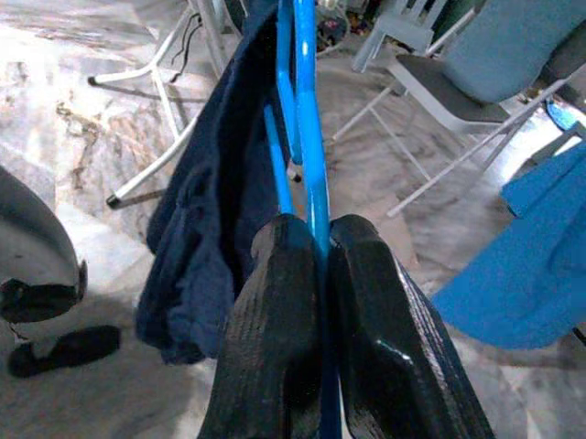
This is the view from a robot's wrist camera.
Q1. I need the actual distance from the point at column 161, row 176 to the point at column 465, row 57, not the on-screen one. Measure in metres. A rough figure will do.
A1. It comes to 1.01 m.

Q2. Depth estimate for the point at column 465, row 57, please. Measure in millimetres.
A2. That's 1152 mm.

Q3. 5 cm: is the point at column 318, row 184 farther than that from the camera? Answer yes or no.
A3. Yes

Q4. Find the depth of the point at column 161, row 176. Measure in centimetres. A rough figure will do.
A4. Looks like 112 cm.

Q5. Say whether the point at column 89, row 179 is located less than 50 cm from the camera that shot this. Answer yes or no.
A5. No

